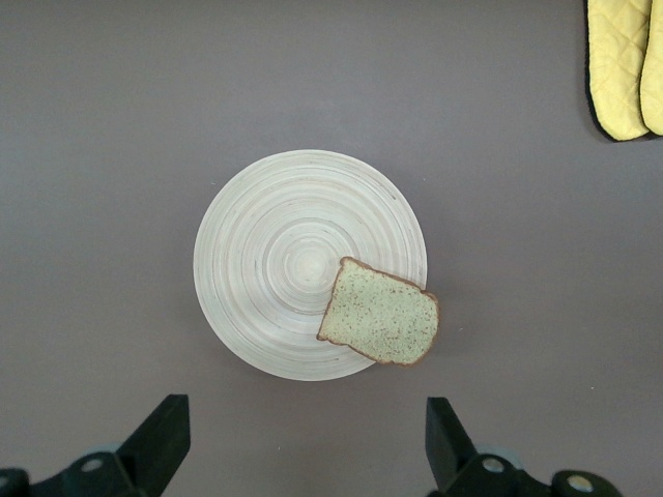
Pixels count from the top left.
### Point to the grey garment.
Can't see any grey garment

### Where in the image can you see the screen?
Not found

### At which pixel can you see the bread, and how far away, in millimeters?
[380, 314], 508 mm

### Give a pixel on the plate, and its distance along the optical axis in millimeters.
[281, 260], 541 mm

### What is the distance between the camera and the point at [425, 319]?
494 mm

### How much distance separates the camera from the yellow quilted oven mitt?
498 mm

